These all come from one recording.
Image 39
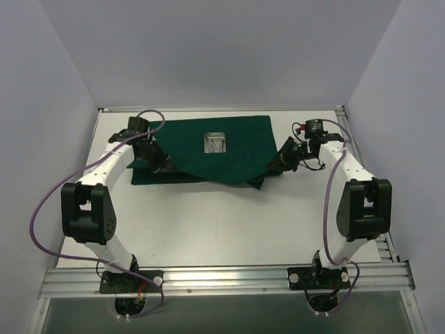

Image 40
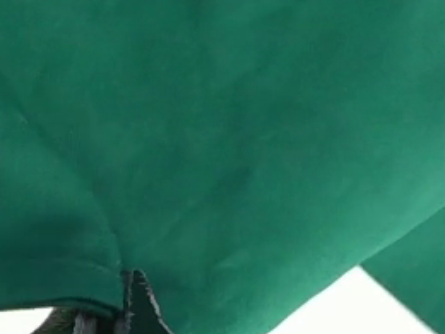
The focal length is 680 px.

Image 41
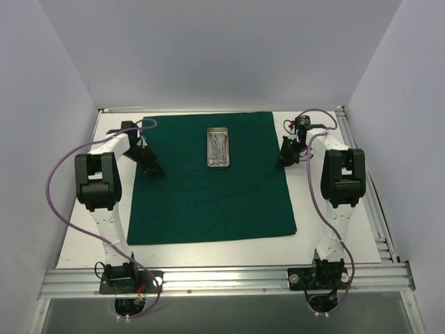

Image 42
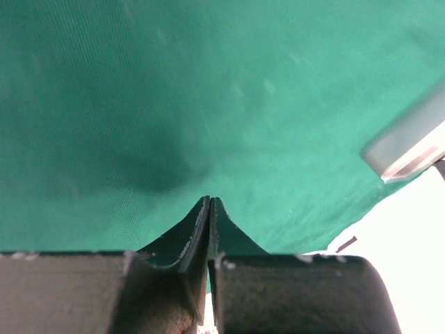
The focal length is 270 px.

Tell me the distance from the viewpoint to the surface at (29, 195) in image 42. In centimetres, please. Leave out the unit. 10.1
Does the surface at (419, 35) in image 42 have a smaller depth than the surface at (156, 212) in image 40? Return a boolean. True
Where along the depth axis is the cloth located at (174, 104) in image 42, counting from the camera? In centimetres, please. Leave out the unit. 10.0
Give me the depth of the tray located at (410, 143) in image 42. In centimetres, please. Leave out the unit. 22.3
